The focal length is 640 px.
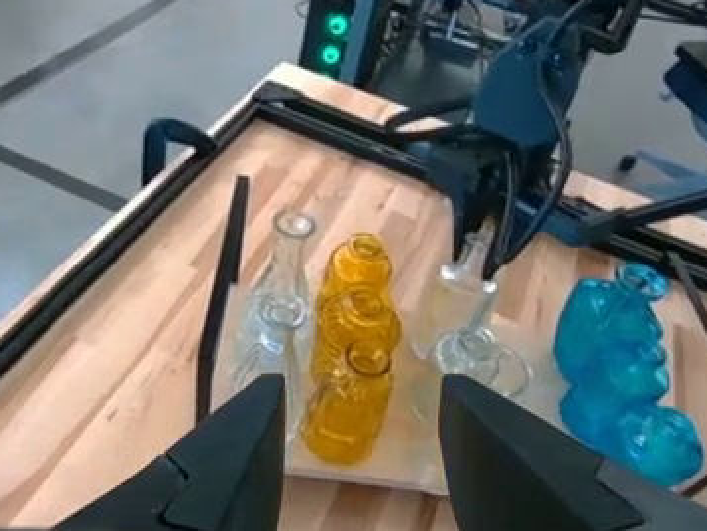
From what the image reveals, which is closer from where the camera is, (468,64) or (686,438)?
(686,438)

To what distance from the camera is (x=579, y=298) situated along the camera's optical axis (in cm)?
63.6

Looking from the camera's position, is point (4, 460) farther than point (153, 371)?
No

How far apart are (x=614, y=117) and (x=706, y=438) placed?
109.06 inches

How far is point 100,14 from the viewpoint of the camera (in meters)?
2.892

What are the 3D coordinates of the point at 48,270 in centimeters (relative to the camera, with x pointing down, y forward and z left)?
(1.4, 175.8, 86.3)

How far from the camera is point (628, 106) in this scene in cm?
330.7

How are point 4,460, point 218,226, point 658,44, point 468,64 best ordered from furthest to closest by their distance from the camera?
point 658,44, point 468,64, point 218,226, point 4,460

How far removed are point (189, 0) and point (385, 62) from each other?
1116mm

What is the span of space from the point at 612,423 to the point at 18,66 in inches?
102.01

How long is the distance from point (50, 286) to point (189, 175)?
254 mm

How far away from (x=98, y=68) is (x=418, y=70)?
134.7 cm

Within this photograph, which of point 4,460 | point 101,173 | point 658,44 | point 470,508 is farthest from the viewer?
point 658,44

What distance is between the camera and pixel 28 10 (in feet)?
9.097

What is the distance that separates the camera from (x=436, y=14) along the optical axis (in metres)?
2.931

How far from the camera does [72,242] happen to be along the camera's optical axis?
185.6 cm

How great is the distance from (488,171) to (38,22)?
9.281 feet

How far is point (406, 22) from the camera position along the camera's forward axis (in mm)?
2951

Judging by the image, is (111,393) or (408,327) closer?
(111,393)

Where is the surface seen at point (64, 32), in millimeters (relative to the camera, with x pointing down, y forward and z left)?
(-999, 2709, 1244)

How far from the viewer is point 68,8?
2854mm

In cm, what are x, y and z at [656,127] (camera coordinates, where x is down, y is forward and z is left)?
(-65.6, 318.5, -144.5)

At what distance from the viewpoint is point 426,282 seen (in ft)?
2.605
